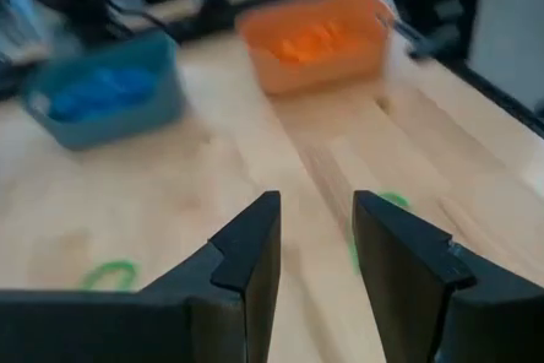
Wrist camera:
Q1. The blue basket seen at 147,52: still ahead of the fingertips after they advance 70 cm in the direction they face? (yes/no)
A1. no

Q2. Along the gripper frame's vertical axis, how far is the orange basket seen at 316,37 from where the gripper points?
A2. 2.0 cm up

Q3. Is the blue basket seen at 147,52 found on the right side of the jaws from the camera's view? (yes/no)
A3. no

